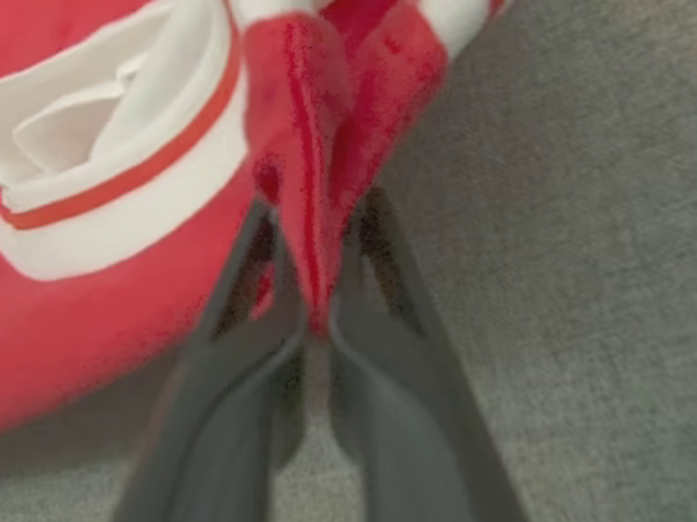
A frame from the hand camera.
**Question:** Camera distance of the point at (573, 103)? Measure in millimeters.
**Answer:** Close to 139 mm.

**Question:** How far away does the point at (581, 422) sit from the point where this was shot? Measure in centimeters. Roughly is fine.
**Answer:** It's roughly 13 cm from the lens.

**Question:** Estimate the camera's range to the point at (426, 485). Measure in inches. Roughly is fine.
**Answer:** 3 in or so.

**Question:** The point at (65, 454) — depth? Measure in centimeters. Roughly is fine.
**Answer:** Around 22 cm.

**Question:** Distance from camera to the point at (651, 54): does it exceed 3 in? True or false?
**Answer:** True.

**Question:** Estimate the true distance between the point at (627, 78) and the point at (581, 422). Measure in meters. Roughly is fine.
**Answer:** Around 0.05 m, point to point.

